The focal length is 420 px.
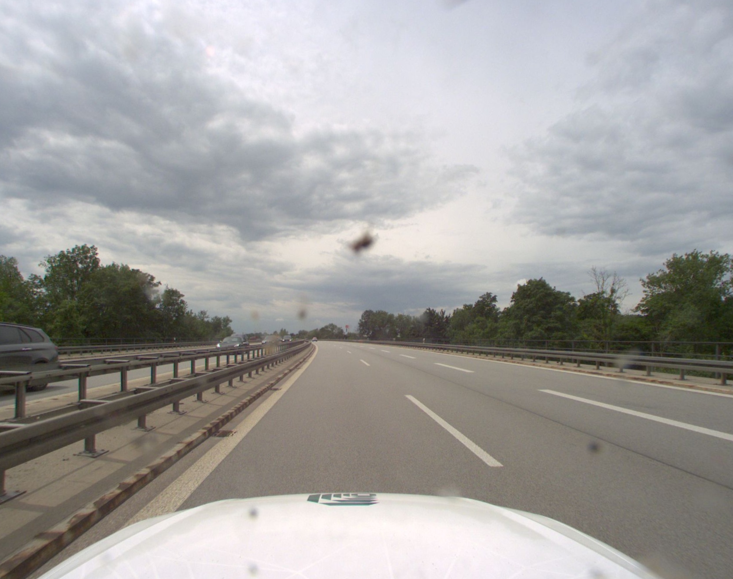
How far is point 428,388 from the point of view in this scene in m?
11.8

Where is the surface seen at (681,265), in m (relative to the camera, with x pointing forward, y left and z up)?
(63.11, -43.64, 3.01)

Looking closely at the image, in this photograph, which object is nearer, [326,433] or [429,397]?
[326,433]

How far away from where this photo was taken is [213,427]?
6.54 metres

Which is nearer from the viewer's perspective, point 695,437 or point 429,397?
point 695,437

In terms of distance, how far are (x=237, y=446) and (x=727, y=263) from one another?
239 ft

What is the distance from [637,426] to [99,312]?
64033 mm

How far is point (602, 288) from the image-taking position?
48356 millimetres

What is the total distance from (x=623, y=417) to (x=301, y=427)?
18.2 feet

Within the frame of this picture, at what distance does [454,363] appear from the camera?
22148mm

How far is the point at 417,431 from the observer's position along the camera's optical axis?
646 centimetres

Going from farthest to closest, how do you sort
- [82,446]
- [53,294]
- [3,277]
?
[53,294] → [3,277] → [82,446]

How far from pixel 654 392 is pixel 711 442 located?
5.42 meters

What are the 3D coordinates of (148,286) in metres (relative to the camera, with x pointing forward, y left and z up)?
(70.61, 37.93, 0.44)

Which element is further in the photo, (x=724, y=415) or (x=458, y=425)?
(x=724, y=415)

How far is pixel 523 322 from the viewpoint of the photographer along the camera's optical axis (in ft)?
170

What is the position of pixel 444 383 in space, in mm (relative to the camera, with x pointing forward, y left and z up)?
(13065, -2382, -2901)

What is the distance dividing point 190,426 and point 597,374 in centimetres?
1383

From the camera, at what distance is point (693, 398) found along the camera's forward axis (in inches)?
373

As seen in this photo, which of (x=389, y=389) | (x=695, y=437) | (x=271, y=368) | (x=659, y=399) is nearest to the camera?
(x=695, y=437)

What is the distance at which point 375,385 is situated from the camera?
1255cm

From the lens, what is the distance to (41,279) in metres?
59.8

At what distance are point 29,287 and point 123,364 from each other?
69.6 metres
